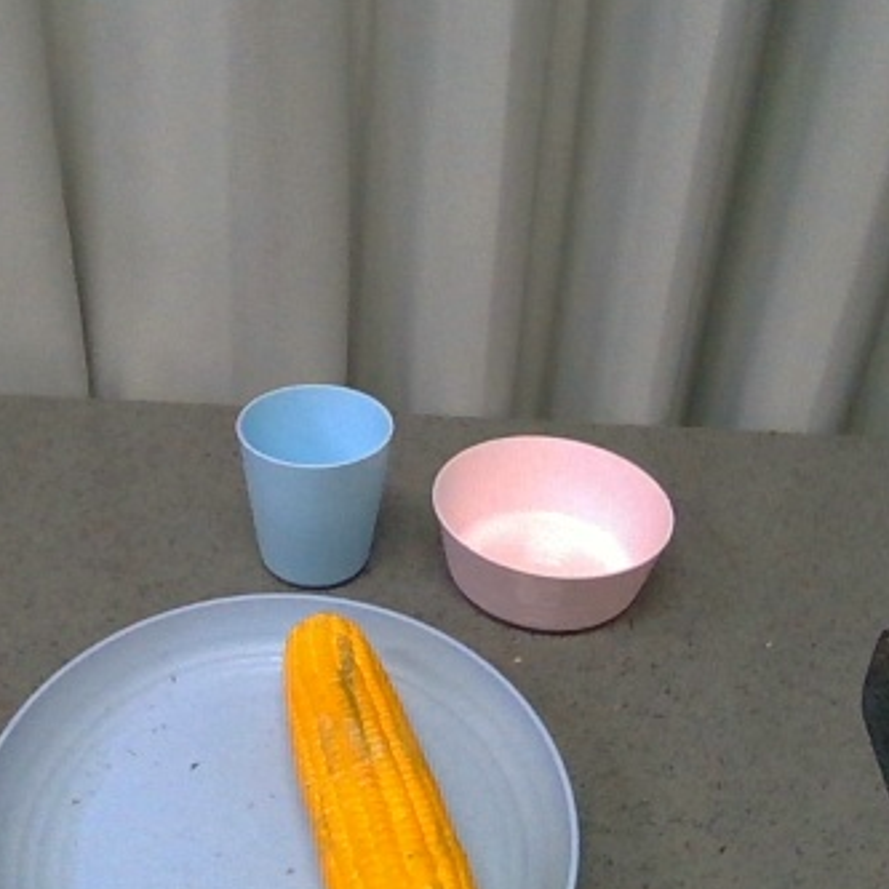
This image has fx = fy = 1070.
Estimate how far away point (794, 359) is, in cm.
68.4
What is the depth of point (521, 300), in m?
0.683
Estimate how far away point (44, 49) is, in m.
0.603
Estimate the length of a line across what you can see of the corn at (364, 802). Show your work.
Real size ≈ 4.7 cm
Edges: (311, 818), (436, 781)
Size in pixels = √((436 - 311)² + (818 - 781)²) = 130 px
